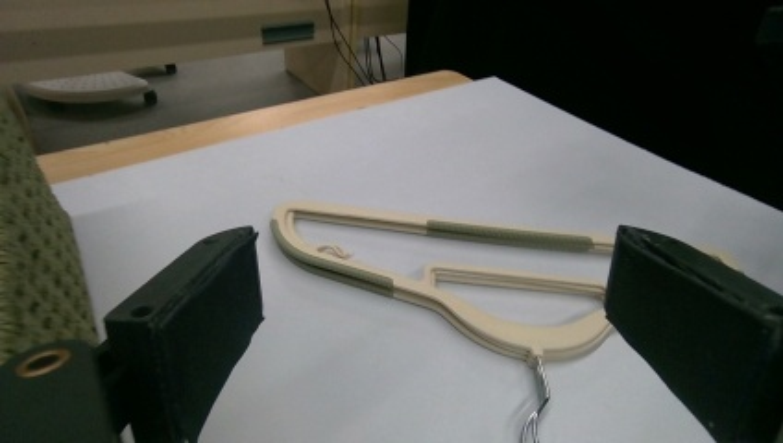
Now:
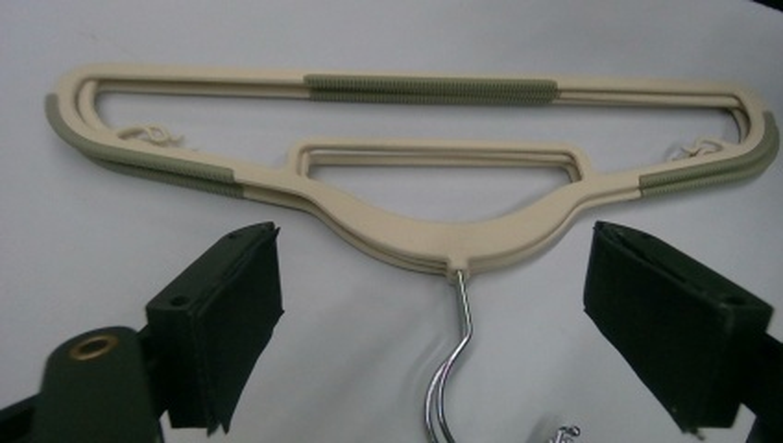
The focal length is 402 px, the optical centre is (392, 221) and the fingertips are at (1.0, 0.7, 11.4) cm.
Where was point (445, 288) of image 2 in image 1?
[527, 369]
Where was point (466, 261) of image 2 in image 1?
[542, 350]
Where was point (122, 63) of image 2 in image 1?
[310, 202]
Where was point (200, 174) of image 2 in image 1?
[371, 279]
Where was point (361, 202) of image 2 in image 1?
[472, 306]
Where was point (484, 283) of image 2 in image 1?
[553, 368]
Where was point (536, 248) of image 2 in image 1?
[586, 348]
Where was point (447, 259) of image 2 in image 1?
[530, 348]
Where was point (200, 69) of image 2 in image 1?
[359, 209]
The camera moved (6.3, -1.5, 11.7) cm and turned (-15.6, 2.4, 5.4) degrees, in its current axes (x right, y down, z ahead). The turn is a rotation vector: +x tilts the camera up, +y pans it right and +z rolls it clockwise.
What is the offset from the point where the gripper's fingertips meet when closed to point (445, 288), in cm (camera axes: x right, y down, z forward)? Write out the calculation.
Match in image 1: (527, 369)
Lens distortion: small
Without the rotation = (527, 369) rotated by (15.6, -2.4, -5.4) degrees = (509, 241)
Shift in x = 509 - 445 = 64 px
Pixels from centre = 509 - 392 = 117 px
Depth = (focal length * move right - pixels from centre * move ahead) / shift = (402 * 6.3 - 117 * 11.7) / 64 = (2532.6 - 1368.9) / 64 = 1163.7 / 64 = 18.2 cm
Right of the camera = (x - centre x) * depth / focal length = (445 - 392) * 18.2 / 402 = 2.4 cm
Down from the camera = (y - centre y) * depth / focal length = (288 - 221) * 18.2 / 402 = 3.0 cm
Offset = (right, down, depth) - fingertips = (2.4, 3.0, 18.2) - (1.0, 0.7, 11.4) = (1.4, 2.3, 6.8) cm
Would closing now pinch that exact spot? no
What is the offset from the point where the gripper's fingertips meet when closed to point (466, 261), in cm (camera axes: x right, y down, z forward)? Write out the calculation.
Match in image 1: (542, 350)
Lens distortion: small
Without the rotation = (542, 350) rotated by (15.6, -2.4, -5.4) degrees = (523, 223)
Shift in x = 523 - 466 = 57 px
Pixels from centre = 523 - 392 = 131 px
Depth = (focal length * move right - pixels from centre * move ahead) / shift = (402 * 6.3 - 131 * 11.7) / 57 = (2532.6 - 1532.7) / 57 = 999.9 / 57 = 17.5 cm
Right of the camera = (x - centre x) * depth / focal length = (466 - 392) * 17.5 / 402 = 3.2 cm
Down from the camera = (y - centre y) * depth / focal length = (261 - 221) * 17.5 / 402 = 1.7 cm
Offset = (right, down, depth) - fingertips = (3.2, 1.7, 17.5) - (1.0, 0.7, 11.4) = (2.2, 1.0, 6.1) cm
Would closing now pinch that exact spot? no
